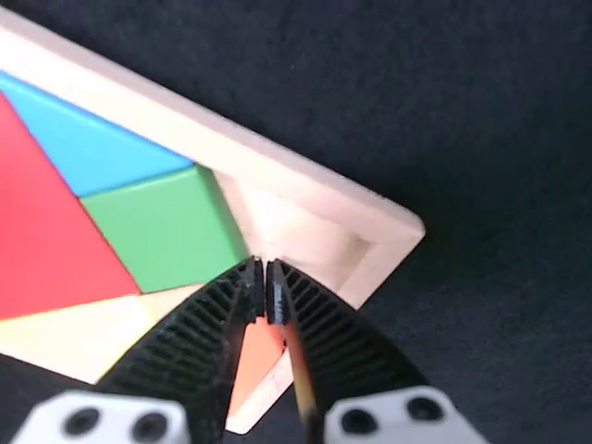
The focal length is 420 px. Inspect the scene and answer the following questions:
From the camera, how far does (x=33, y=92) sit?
0.097 meters

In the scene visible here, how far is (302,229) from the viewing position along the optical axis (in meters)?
0.121

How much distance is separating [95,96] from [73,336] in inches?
3.81

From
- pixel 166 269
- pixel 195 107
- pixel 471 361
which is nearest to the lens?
pixel 195 107

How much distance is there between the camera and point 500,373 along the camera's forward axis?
6.02 inches

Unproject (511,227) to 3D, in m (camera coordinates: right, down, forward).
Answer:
(0.058, 0.001, 0.117)

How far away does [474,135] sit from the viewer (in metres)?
0.102

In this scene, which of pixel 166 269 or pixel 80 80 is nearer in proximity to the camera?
pixel 80 80

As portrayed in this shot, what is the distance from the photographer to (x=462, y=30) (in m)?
0.089

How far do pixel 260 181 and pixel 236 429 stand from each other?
124 millimetres

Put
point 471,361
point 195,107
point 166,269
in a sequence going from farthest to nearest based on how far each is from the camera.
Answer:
point 471,361, point 166,269, point 195,107

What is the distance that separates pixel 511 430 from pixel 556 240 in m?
0.100

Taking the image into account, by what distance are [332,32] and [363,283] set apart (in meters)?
0.070

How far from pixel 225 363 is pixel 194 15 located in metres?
0.076

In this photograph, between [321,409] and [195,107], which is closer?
[321,409]

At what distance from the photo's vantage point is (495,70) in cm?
9.3

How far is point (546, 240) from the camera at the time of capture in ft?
0.389

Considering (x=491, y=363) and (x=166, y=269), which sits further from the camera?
(x=491, y=363)

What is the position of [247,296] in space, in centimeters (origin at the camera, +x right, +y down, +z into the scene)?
(-1.6, 2.1, 11.6)

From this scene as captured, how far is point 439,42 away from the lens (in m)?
0.091

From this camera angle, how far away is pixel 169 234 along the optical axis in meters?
0.118

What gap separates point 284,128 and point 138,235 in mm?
52

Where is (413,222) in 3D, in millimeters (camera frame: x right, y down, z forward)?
(29, 0, 113)
